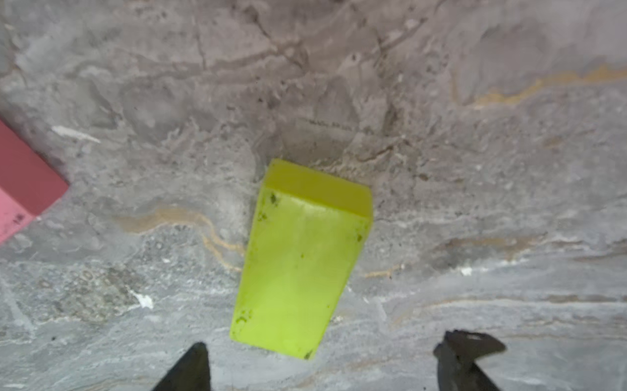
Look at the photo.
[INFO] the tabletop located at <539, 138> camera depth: 8.1 cm
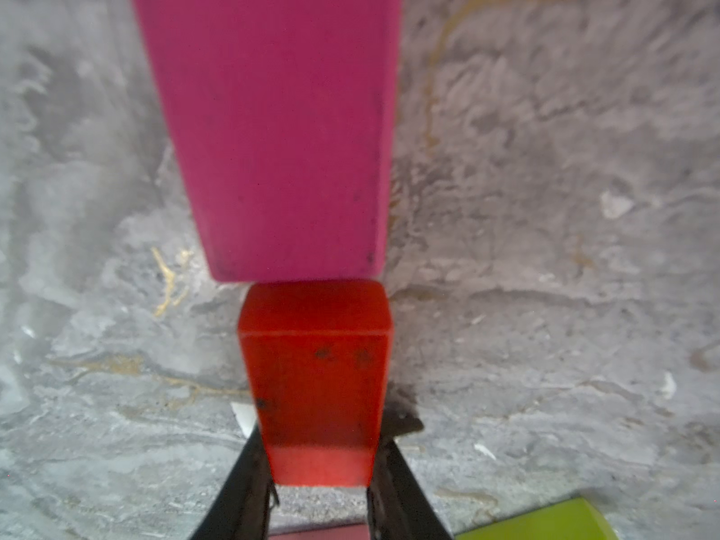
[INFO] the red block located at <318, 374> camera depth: 5.8 cm
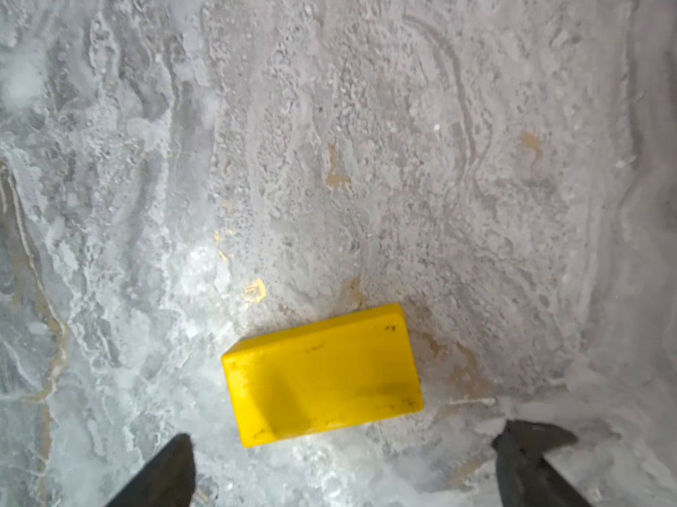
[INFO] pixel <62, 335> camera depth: 14.7 cm
